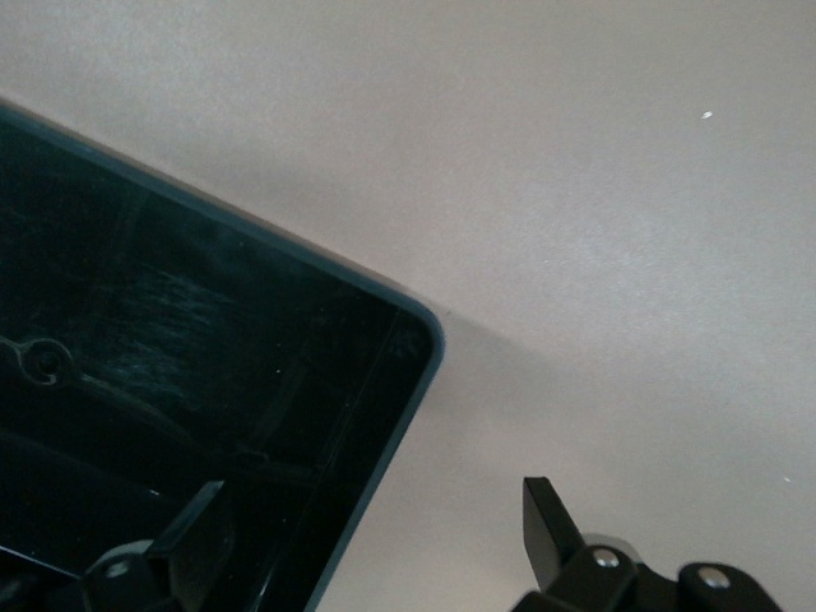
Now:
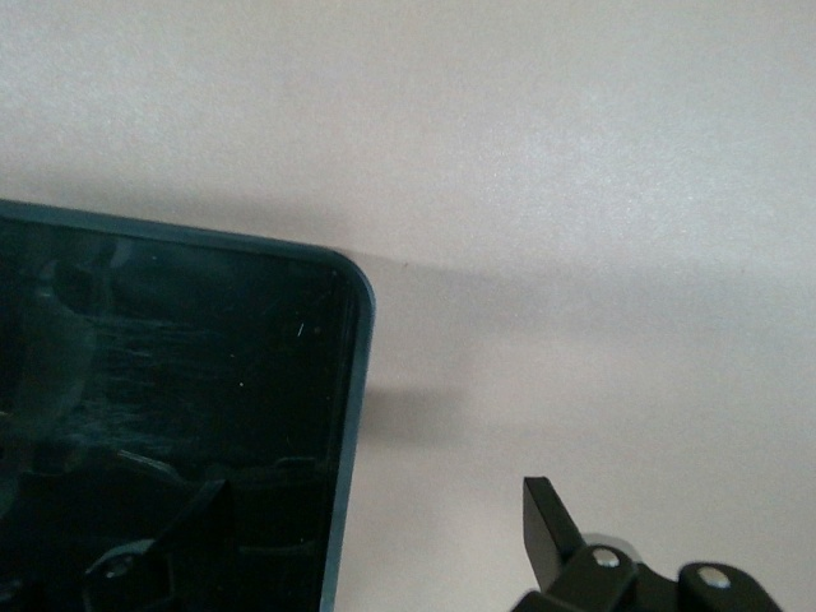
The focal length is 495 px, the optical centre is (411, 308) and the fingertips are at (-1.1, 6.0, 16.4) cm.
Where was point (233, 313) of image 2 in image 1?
[295, 310]
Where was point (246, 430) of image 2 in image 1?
[275, 412]
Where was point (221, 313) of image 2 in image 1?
[285, 307]
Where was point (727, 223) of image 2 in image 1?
[725, 359]
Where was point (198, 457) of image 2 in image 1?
[219, 422]
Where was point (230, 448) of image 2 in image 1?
[250, 421]
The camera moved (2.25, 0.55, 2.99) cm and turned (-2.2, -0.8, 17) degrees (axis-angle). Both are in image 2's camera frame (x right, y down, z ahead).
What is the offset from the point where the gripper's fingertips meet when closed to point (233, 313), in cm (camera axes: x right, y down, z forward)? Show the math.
In image 1: (295, 310)
Lens distortion: small
Corrected for the turn = (295, 310) rotated by (2.2, 0.8, -17) degrees = (305, 324)
Shift in x = 305 - 233 = 72 px
Pixels from centre = 305 - 411 = -106 px
Depth = (focal length * move right - pixels from centre * move ahead) / shift = (495 * 2.25 - (-106) * 2.99) / 72 = (1113.75 - (-316.94)) / 72 = 1430.69 / 72 = 19.9 cm
Right of the camera = (x - centre x) * depth / focal length = (233 - 411) * 19.9 / 495 = -7.2 cm
Down from the camera = (y - centre y) * depth / focal length = (313 - 308) * 19.9 / 495 = 0.2 cm
From the fingertips = (right, down, depth) - fingertips = (-7.2, 0.2, 19.9) - (-1.1, 6.0, 16.4) = (-6.1, -5.8, 3.5) cm
Between the fingers? no
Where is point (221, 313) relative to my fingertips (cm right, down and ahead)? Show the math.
In image 1: (285, 307)
Lens distortion: small
Corrected for the turn = (285, 307) rotated by (2.2, 0.8, -17) degrees = (295, 324)
Shift in x = 295 - 221 = 74 px
Pixels from centre = 295 - 411 = -116 px
Depth = (focal length * move right - pixels from centre * move ahead) / shift = (495 * 2.25 - (-116) * 2.99) / 74 = (1113.75 - (-346.84)) / 74 = 1460.59 / 74 = 19.7 cm
Right of the camera = (x - centre x) * depth / focal length = (221 - 411) * 19.7 / 495 = -7.6 cm
Down from the camera = (y - centre y) * depth / focal length = (313 - 308) * 19.7 / 495 = 0.2 cm
From the fingertips = (right, down, depth) - fingertips = (-7.6, 0.2, 19.7) - (-1.1, 6.0, 16.4) = (-6.5, -5.8, 3.3) cm
Between the fingers? no
